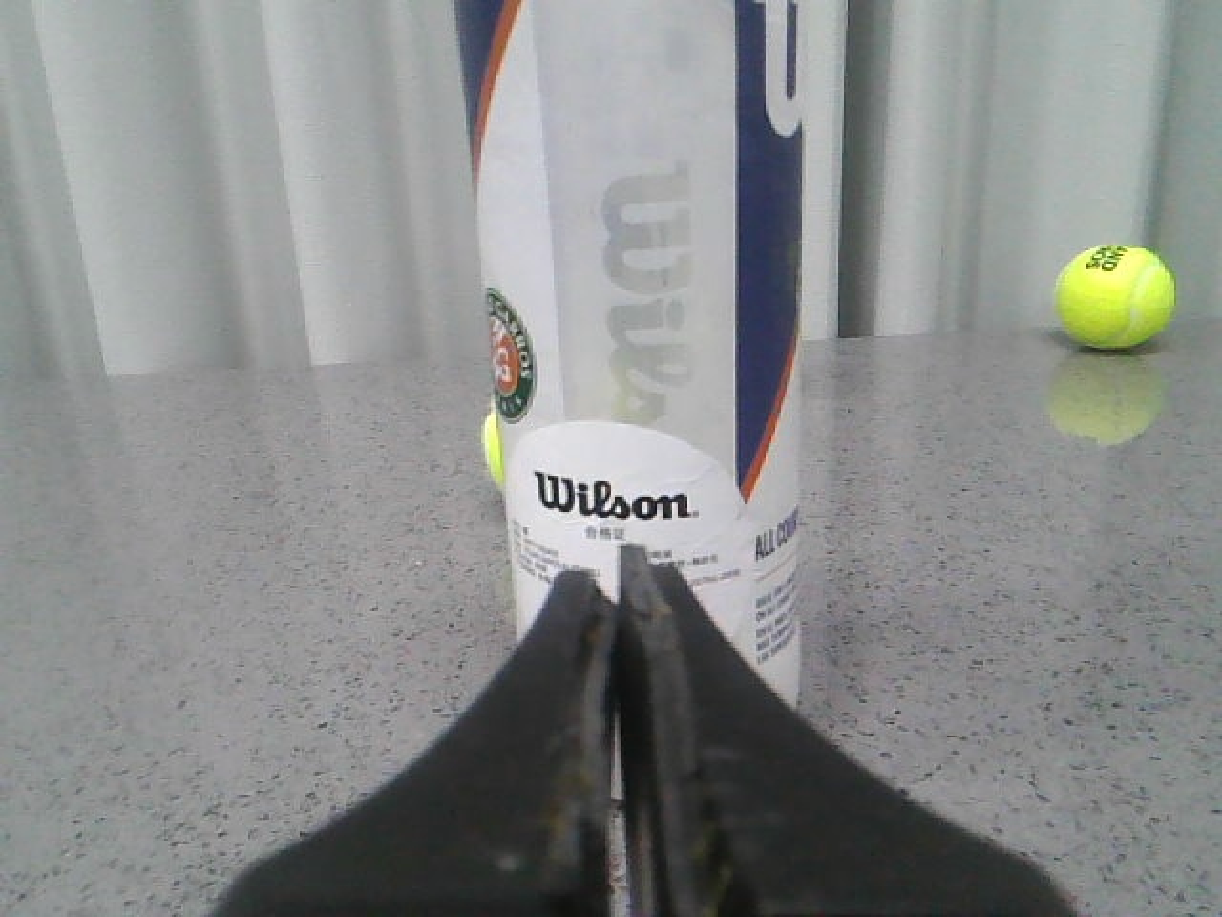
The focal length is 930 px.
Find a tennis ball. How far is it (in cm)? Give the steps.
Position in the image: (1117, 287)
Edge pixels: (1115, 245), (1115, 348)
Apparent span = 348 − 245 = 103 px
Real span ≈ 6.3 cm
Depth = focal length × real span / apparent span = 930 × 6.3 / 103 = 56.9 cm
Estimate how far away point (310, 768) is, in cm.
25.7
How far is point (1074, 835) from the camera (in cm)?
22.0
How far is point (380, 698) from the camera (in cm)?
28.5
